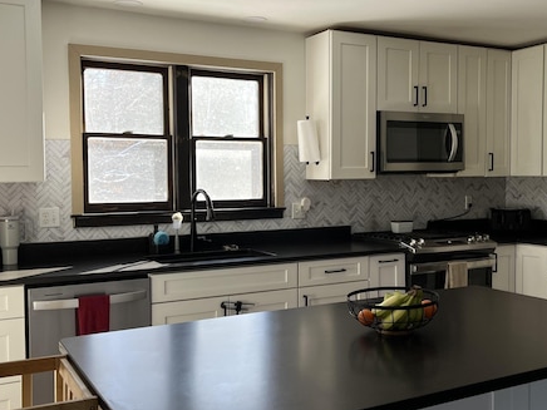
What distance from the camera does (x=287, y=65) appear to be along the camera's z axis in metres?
4.24

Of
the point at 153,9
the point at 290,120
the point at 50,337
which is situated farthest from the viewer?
the point at 290,120

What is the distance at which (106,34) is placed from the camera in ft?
11.9

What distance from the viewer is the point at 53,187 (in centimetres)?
352

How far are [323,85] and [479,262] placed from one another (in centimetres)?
164

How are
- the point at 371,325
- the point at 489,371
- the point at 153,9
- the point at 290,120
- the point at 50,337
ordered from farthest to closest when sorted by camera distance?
the point at 290,120 > the point at 153,9 > the point at 50,337 > the point at 371,325 > the point at 489,371

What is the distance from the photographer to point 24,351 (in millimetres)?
2865

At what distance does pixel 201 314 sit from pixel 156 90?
147cm

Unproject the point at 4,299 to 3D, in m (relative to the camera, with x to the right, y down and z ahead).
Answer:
(-1.25, 0.44, 2.81)

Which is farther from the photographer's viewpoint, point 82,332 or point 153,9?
point 153,9

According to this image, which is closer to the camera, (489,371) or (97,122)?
(489,371)

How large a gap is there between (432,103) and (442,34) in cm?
49

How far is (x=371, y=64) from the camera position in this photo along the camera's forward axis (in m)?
4.15

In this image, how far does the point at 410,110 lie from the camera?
171 inches

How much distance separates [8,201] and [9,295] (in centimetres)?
76

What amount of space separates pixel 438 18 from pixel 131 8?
6.35 feet

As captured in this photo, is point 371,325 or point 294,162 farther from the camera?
point 294,162

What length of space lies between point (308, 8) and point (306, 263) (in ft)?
5.01

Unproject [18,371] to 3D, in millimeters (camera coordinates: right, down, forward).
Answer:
(-735, 480, 1748)

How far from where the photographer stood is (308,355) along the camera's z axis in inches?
66.6

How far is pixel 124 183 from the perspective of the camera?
379 centimetres

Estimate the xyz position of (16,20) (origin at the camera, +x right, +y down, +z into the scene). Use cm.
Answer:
(-130, -94, 307)

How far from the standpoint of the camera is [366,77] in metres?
4.14
